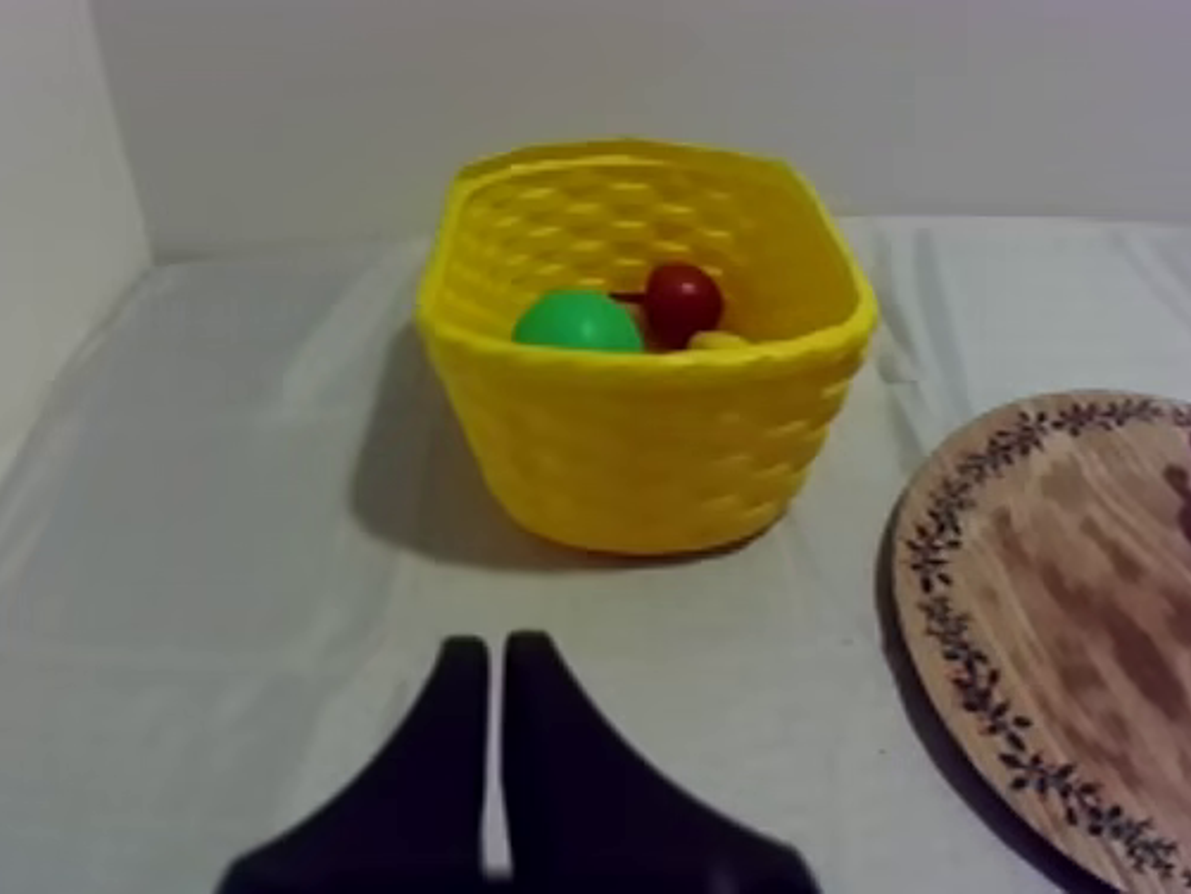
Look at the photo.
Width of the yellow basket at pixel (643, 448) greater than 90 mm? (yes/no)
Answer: yes
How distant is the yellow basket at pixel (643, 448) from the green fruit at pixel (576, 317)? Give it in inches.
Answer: about 4.8 in
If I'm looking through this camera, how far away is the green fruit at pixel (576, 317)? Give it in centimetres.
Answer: about 45.4 cm
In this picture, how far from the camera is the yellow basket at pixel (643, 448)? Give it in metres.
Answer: about 0.353 m
